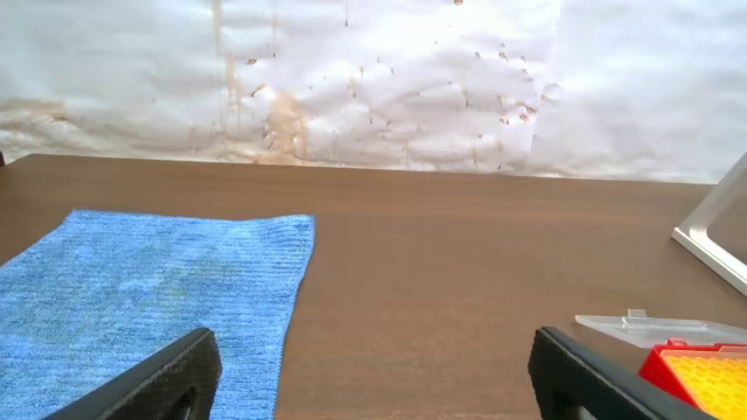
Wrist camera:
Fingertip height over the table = 17 cm
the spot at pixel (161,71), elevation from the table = 14 cm
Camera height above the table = 25 cm
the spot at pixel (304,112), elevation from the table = 8 cm
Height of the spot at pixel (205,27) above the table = 20 cm
